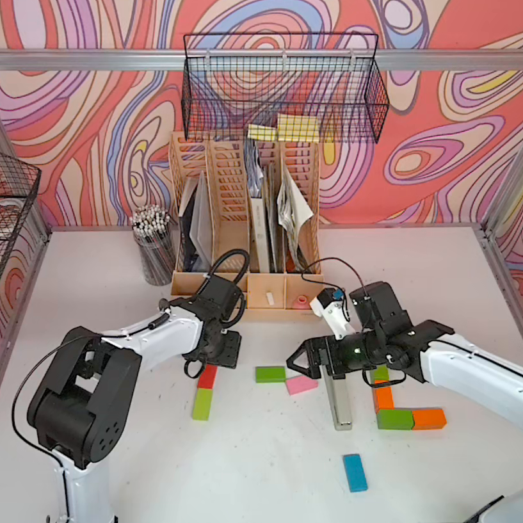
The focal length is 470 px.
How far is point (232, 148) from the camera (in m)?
1.09
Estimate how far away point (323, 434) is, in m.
0.89
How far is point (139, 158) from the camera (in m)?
1.11
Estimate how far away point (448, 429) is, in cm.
89.9
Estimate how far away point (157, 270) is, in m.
1.07
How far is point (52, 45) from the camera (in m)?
0.91
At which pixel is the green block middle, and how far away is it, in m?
(264, 373), 0.959 m
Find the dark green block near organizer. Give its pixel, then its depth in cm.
(387, 420), 90.2 cm
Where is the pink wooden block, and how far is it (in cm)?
(296, 386), 94.0 cm
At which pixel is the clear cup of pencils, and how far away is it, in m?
(153, 230), 0.975 m
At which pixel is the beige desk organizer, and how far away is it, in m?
(251, 210), 0.876 m
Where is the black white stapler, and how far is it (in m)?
(339, 388), 0.906 m
